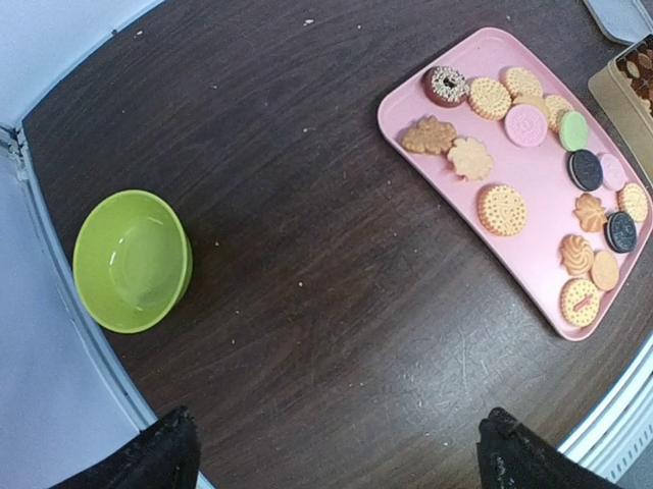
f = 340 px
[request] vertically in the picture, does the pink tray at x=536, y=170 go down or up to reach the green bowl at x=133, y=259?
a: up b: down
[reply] b
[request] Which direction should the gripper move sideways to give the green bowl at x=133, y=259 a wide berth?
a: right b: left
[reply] a
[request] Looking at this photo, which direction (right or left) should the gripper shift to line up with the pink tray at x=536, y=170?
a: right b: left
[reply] a
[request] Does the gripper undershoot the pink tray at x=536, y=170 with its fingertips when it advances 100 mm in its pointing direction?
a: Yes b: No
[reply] a
